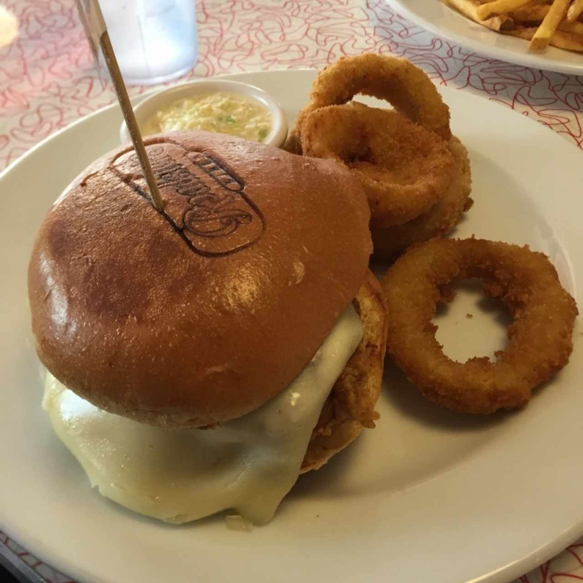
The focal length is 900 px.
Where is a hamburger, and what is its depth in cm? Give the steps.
Position in the image: (206, 324)
Edges: (186, 519), (227, 137)
Apparent size = sqrt((227 - 186)**2 + (519 - 137)**2) = 384 px
True size ~ 11.8 cm
Depth = focal length * true size / apparent size = 900 * 11.8 / 384 = 27.7 cm
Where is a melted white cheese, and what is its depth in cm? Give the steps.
Position in the image: (203, 455)
Edges: (87, 473), (318, 417)
Apparent size = sqrt((318 - 87)**2 + (473 - 417)**2) = 238 px
True size ~ 7.5 cm
Depth = focal length * true size / apparent size = 900 * 7.5 / 238 = 28.4 cm
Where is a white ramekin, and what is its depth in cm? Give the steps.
Position in the image: (210, 87)
Edges: (139, 102), (283, 109)
Apparent size = sqrt((283 - 139)**2 + (109 - 102)**2) = 144 px
True size ~ 6.4 cm
Depth = focal length * true size / apparent size = 900 * 6.4 / 144 = 40.0 cm
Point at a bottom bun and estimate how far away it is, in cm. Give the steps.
Position in the image: (353, 383)
Edges: (319, 467), (375, 278)
Apparent size = sqrt((375 - 319)**2 + (467 - 278)**2) = 197 px
True size ~ 6.3 cm
Depth = focal length * true size / apparent size = 900 * 6.3 / 197 = 28.8 cm
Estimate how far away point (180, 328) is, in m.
0.26
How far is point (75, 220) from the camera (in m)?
0.28
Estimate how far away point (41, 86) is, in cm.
48.2
